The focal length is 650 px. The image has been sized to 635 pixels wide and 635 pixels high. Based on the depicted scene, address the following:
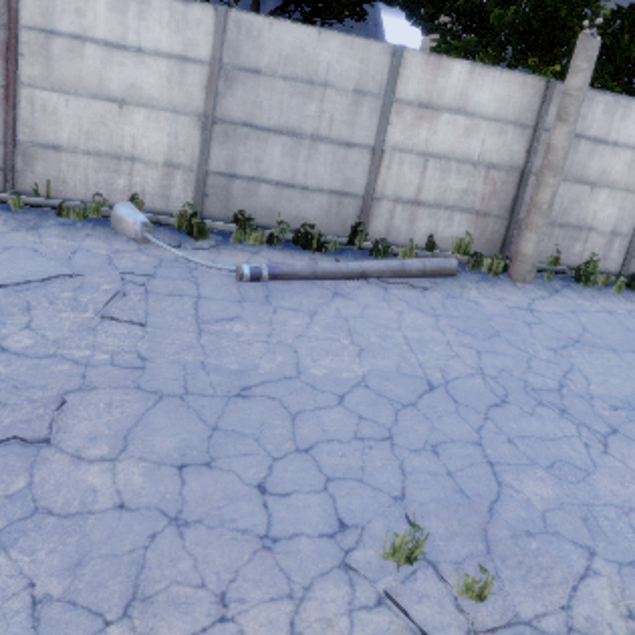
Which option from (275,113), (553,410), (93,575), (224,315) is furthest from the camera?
(275,113)

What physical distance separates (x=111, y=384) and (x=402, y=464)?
3.13 m

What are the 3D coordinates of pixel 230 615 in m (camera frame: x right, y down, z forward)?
(-0.56, 2.07, 5.03)

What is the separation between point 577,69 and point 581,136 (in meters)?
1.91

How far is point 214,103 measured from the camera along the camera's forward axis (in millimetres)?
11010

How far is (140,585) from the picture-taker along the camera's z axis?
5.17 m

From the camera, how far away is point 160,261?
33.5 feet

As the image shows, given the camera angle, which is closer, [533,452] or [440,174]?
[533,452]

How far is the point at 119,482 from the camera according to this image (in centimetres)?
604

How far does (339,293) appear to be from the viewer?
33.4ft

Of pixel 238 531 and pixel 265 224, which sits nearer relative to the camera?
pixel 238 531

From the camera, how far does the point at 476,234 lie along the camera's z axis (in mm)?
12589

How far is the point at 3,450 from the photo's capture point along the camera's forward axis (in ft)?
20.4

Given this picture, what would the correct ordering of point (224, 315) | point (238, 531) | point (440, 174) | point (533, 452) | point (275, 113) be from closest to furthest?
1. point (238, 531)
2. point (533, 452)
3. point (224, 315)
4. point (275, 113)
5. point (440, 174)

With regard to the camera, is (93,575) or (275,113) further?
(275,113)

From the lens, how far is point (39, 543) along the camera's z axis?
5.40m

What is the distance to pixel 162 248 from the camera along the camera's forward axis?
10635mm

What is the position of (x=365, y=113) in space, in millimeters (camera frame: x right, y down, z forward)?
(899, -3716, 11314)

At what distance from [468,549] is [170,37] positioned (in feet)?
29.2

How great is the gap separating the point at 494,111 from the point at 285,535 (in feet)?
28.8

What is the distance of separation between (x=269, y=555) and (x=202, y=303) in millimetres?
4376

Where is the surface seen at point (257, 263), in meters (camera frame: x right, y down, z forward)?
(-0.92, -0.94, 10.73)

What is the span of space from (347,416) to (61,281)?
14.2 ft
